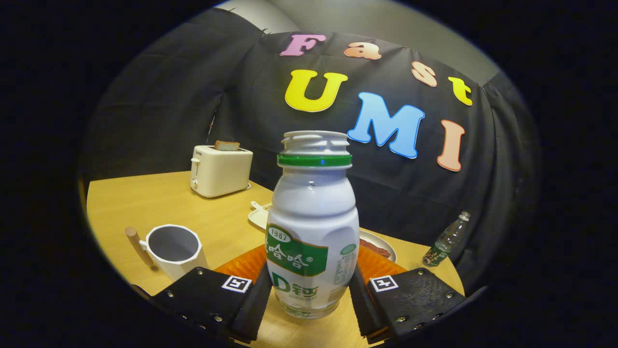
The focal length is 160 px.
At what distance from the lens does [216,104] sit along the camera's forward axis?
841 mm

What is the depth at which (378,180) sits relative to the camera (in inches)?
25.72

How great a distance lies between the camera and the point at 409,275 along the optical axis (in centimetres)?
6.3

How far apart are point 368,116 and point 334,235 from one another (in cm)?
71.5

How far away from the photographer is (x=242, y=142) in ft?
2.699

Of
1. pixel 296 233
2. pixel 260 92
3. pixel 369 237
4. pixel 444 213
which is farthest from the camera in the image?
pixel 260 92

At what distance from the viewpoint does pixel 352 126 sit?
2.171 ft

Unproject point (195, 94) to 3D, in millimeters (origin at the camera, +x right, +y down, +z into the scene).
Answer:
(-742, -624, 633)

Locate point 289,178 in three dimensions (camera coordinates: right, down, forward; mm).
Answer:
(-12, -1, 78)

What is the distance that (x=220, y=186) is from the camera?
0.447 meters

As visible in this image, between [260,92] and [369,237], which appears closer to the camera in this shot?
[369,237]

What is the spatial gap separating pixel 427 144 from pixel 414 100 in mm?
266

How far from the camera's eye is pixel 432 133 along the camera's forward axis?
1.827 feet

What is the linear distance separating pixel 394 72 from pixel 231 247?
1.061 meters

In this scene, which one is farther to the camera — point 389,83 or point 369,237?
point 389,83

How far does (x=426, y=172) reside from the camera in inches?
23.08

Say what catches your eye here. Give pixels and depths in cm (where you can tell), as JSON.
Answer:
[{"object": "counter", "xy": [159, 203]}, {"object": "cup", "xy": [175, 250]}, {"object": "orange coaster", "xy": [246, 264], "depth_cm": 9.1}, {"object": "white bottle", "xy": [313, 226], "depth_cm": 7.0}]

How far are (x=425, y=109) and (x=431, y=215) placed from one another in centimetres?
59.2
